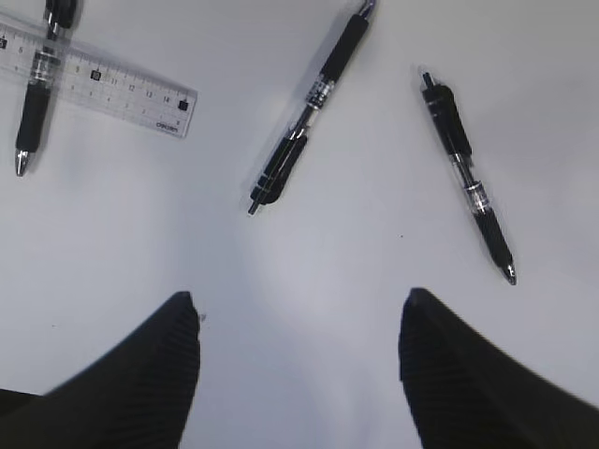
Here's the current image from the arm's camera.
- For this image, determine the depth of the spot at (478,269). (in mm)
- About 304mm
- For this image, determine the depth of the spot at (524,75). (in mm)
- About 282mm
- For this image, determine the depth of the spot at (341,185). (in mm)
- About 290mm
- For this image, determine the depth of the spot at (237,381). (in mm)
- About 310mm
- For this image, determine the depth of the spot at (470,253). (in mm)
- About 302mm
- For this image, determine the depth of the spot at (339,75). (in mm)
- About 271mm
